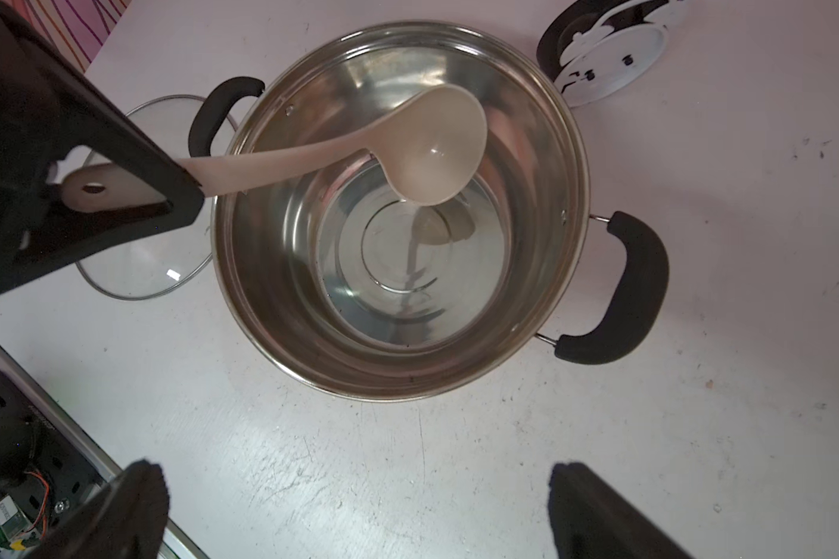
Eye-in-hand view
(1) Please estimate how far the steel pot at pixel (x=385, y=297) lies ahead of the gripper tips along its pointing axis. Answer in centimetres. No need to be exact. Digits only.
Solution: 26
(2) Is the steel pot at pixel (x=385, y=297) sitting left or right of the fingertips?
Solution: right
(3) What's the spacing between the jaw tips and the black-and-white round holder at pixel (x=608, y=37), in centimetres? No need to be exact. Digits only.
Solution: 34
